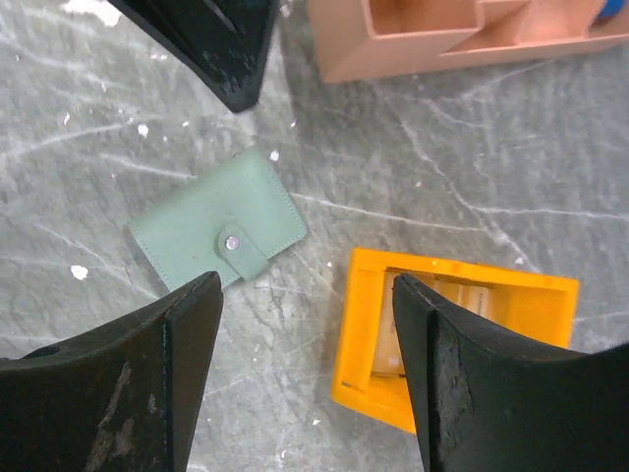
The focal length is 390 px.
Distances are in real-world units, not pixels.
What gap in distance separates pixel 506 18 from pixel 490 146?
10.8cm

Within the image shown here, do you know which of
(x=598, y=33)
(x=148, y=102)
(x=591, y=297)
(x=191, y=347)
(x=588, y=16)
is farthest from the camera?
(x=591, y=297)

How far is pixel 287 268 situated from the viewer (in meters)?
0.31

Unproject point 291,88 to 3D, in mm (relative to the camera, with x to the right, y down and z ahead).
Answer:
(-24, -114, 302)

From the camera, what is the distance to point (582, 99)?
1.326ft

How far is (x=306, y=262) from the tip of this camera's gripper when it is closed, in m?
0.17

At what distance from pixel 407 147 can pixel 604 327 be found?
1.057ft

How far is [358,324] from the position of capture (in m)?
0.29

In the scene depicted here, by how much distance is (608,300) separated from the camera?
434 millimetres

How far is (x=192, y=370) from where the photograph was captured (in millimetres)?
105

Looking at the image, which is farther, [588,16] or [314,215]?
[588,16]

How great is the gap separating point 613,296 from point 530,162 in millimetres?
196

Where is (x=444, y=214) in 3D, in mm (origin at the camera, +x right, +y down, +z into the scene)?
(113, -17, 355)

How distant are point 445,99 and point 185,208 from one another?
0.806 feet

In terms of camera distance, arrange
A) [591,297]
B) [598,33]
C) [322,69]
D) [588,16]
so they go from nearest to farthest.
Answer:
[322,69] < [588,16] < [598,33] < [591,297]

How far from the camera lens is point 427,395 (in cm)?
9.1

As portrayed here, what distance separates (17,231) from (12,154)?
0.162 feet

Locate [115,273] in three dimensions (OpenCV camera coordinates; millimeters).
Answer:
(-144, 28, 268)

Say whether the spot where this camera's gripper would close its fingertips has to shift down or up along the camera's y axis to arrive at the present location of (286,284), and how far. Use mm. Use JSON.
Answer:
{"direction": "down", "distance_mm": 24}

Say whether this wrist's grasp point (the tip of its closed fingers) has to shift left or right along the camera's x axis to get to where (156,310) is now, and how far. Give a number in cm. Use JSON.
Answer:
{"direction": "left", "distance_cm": 4.3}

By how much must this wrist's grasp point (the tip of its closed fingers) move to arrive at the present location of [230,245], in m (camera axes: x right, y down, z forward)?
(-0.060, -0.008, 0.118)

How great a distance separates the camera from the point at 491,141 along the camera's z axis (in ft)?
1.21

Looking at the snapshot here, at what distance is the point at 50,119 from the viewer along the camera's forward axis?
251mm

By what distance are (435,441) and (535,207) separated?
36.7 centimetres

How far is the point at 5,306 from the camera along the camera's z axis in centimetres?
24.8

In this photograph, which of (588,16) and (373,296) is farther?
(588,16)

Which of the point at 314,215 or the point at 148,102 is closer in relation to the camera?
the point at 148,102
